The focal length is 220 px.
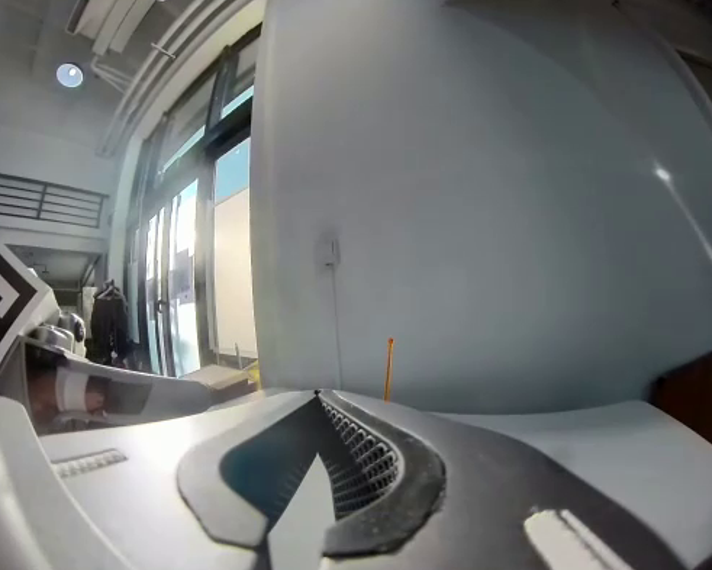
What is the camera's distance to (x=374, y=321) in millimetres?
701

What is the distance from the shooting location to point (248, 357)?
4.138ft

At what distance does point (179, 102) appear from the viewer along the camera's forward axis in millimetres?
2361

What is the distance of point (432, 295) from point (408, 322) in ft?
0.36

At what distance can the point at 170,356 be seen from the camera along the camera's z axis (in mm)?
1717

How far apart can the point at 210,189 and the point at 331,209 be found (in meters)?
1.56

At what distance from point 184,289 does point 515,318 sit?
2.29 m

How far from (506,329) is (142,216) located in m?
3.93

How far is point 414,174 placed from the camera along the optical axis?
668 mm

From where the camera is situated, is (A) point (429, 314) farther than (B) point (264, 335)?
No

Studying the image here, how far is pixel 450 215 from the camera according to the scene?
624mm

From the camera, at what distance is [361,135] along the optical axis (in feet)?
2.42

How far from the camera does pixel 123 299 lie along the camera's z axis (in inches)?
84.32

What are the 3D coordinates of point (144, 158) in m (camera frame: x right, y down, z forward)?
(-3.815, -2.396, 2.590)

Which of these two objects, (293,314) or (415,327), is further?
(293,314)

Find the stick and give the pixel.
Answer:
(389,370)

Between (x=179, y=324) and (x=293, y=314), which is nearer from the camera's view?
(x=293, y=314)

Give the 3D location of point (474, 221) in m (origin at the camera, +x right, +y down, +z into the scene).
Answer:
(0.346, -0.182, 0.597)
